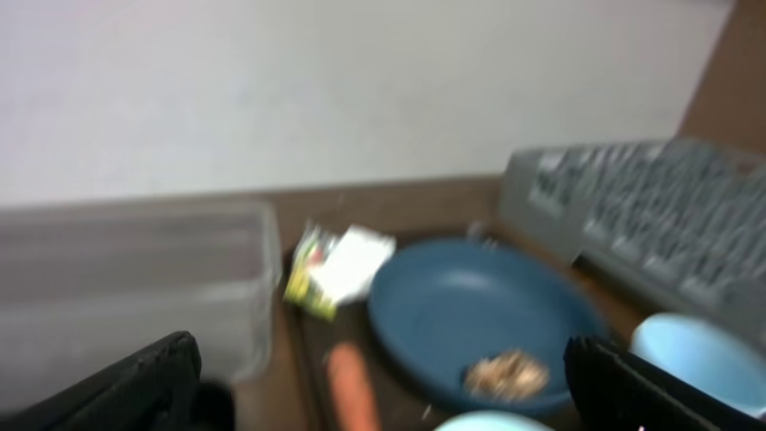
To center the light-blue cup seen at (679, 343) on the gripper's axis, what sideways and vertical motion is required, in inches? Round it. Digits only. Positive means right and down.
(9, 5)
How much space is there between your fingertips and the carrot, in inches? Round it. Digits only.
8
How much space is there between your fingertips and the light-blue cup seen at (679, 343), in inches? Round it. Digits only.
12
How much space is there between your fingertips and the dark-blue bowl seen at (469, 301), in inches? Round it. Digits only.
13
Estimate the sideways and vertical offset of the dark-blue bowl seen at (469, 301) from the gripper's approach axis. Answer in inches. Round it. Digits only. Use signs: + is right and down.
(4, 8)
